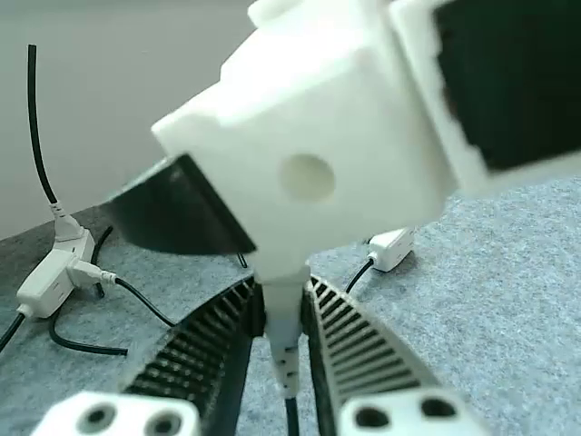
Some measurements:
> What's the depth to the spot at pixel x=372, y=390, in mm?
79
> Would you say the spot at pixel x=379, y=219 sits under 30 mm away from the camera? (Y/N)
N
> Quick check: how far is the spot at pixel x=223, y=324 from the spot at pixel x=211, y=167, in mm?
45
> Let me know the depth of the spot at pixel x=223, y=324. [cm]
10.2
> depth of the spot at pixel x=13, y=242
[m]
0.412
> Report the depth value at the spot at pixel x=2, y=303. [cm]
33.1
